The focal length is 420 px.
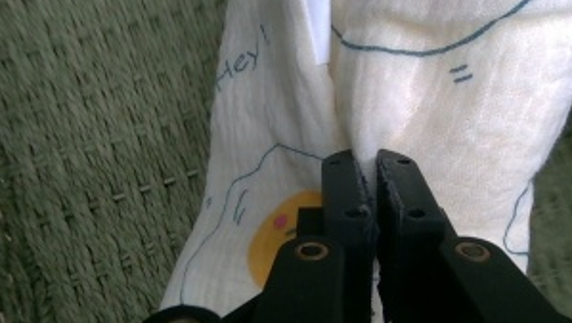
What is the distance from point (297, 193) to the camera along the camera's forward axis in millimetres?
134

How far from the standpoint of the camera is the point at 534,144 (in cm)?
10.4

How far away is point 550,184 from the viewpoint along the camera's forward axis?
196mm

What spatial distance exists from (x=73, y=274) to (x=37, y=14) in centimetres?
11.7

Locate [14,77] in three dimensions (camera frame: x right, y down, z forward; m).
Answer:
(-0.118, -0.037, 0.194)

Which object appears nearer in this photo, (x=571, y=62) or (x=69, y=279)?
(x=571, y=62)

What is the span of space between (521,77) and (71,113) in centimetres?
17.9

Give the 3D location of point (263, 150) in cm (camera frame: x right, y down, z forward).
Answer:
(-0.8, -0.4, 14.9)

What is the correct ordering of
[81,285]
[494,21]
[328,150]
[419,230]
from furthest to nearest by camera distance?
[81,285], [328,150], [494,21], [419,230]

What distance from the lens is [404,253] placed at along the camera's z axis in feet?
0.253

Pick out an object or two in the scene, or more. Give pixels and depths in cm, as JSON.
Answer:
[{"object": "cloth", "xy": [402, 111], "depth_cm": 11.4}, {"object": "basket", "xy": [46, 167], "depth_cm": 18.9}]

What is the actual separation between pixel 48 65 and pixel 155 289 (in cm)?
11.0

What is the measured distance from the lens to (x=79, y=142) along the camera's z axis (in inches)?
7.50

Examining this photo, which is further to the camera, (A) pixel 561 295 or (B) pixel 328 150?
(A) pixel 561 295

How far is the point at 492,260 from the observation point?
6.7 cm

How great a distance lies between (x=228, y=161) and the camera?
0.162 meters

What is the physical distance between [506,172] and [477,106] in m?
0.020

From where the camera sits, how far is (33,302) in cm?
18.1
